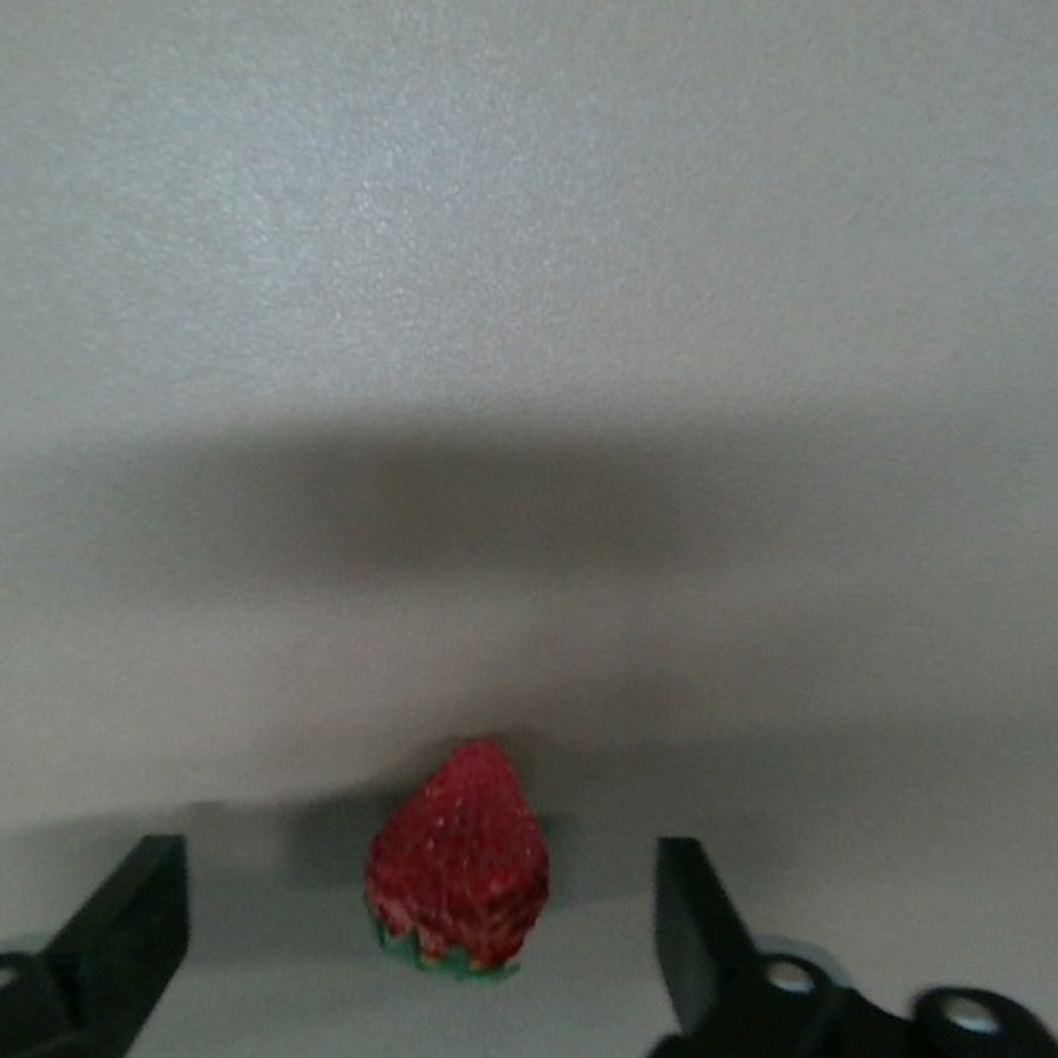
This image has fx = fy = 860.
Q: How wide must the gripper open to fit around the strawberry?
A: 3 cm
